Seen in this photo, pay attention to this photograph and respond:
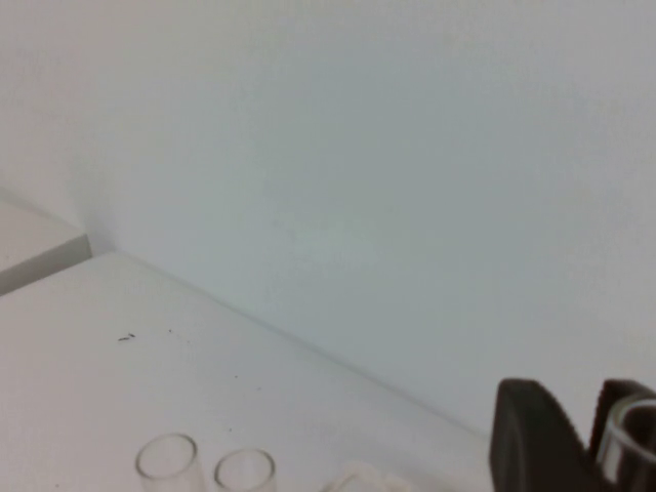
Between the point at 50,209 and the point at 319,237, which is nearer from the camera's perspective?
the point at 319,237

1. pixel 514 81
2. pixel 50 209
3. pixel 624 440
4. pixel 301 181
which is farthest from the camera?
pixel 50 209

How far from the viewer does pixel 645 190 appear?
0.294m

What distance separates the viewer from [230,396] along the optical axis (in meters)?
0.458

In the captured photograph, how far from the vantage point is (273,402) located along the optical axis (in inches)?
17.81

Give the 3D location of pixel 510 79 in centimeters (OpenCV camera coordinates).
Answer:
(9.3, -8.5, 30.5)

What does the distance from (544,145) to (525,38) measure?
0.052 m

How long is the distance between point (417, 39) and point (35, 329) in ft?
1.318

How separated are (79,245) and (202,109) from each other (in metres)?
0.294

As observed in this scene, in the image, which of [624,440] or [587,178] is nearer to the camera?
[624,440]

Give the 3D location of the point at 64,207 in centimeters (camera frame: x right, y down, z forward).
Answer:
(-27.8, -5.0, 68.0)

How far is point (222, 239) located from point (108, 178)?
0.516ft

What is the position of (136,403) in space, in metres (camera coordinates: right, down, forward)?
(-0.133, 0.110, 0.453)

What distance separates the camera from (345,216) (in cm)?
41.1

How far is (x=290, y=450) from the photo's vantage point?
41.6cm

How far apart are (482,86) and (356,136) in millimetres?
87

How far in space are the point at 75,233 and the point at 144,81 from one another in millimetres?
250

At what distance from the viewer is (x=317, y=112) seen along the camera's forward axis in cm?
38.9

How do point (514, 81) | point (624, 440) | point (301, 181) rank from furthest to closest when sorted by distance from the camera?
point (301, 181)
point (514, 81)
point (624, 440)

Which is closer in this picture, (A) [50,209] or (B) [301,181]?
(B) [301,181]

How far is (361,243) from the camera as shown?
41.2 centimetres

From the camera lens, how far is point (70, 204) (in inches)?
26.30

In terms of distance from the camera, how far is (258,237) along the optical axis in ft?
1.574
